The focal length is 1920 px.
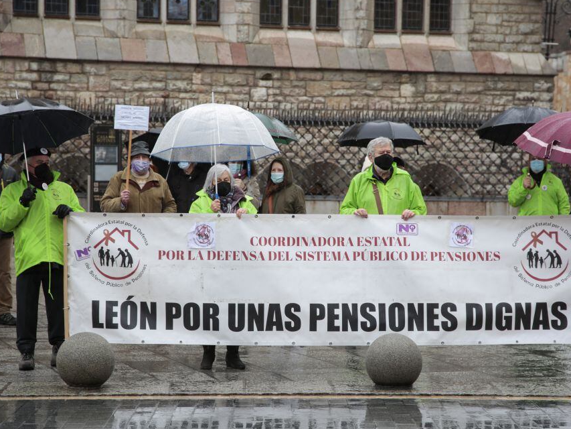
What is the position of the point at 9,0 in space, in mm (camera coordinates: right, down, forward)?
(-5687, -4400, 39544)

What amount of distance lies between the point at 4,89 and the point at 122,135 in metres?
6.58

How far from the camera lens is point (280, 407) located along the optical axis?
13814mm

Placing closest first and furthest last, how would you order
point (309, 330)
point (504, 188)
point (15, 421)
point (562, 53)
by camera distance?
point (15, 421) → point (309, 330) → point (504, 188) → point (562, 53)

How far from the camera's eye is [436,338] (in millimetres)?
16082

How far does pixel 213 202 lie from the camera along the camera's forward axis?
16.4 m

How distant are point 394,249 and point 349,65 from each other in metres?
25.8

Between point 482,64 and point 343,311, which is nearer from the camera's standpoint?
point 343,311

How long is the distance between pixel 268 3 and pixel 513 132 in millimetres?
20403

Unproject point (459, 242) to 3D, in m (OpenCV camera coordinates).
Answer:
(1.47, 0.24, 16.16)

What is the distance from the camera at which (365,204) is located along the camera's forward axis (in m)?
17.4

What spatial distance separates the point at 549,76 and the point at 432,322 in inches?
1091

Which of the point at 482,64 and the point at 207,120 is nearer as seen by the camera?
the point at 207,120

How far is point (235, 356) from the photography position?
16669 millimetres

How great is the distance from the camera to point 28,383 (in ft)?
50.2

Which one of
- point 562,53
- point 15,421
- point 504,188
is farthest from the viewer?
point 562,53

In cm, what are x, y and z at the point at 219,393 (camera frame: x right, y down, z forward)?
(-51, 136, 1467)

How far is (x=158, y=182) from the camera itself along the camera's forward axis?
1913 cm

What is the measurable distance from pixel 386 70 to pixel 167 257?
26.2 metres

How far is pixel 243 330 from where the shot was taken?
1605 cm

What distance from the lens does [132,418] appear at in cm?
1313

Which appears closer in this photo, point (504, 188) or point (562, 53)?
point (504, 188)

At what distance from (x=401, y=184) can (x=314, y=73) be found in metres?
24.5
